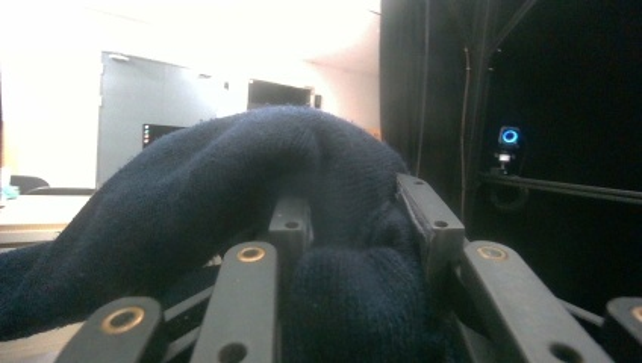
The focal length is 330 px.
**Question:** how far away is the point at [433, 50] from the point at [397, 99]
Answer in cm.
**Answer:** 65 cm

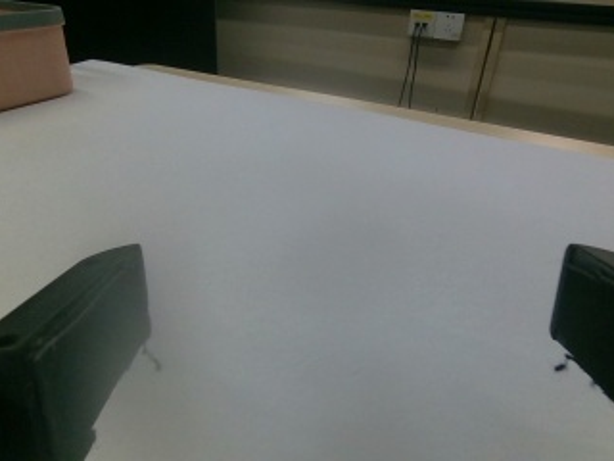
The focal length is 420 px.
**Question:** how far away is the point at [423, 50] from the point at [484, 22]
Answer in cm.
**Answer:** 20 cm

